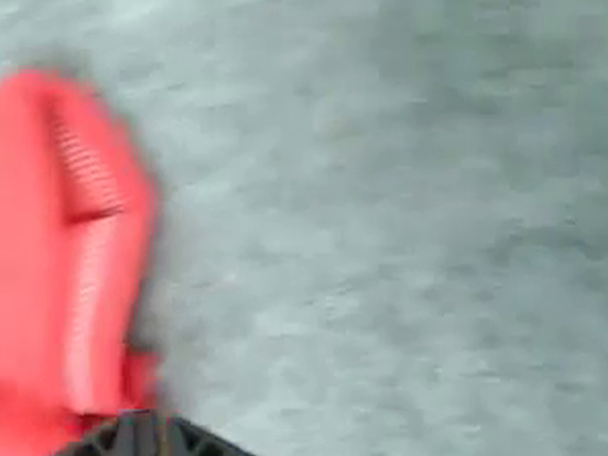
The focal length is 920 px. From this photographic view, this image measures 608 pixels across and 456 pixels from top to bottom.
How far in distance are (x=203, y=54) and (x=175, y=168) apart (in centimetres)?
3.4

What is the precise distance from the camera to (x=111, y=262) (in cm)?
25.2

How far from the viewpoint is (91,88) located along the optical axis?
271 millimetres

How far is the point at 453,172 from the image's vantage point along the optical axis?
267 mm

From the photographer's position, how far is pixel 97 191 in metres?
0.26

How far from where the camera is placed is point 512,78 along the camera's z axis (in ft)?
0.87

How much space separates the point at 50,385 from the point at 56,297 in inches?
0.97

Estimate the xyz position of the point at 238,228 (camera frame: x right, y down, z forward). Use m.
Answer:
(-0.019, 0.000, 0.268)

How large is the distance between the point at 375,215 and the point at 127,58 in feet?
0.28

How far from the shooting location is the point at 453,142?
0.27 meters

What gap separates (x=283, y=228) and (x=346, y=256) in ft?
0.07

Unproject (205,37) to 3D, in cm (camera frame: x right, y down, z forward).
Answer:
(-2.9, -5.5, 27.0)

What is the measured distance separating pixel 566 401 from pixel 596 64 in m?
0.09

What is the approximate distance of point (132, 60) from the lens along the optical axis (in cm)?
27.1

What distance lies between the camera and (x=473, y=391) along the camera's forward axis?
10.44 inches

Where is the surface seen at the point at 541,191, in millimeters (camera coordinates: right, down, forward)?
(65, -10, 266)

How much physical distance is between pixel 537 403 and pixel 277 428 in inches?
2.88

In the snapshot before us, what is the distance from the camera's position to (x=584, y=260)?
0.27 metres
